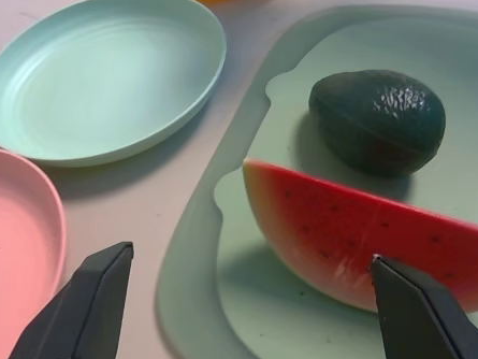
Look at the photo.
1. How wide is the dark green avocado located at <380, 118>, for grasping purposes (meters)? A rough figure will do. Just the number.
0.07
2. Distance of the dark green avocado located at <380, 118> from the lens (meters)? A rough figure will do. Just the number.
0.23
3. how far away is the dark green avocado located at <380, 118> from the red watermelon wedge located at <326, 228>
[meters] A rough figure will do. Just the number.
0.09
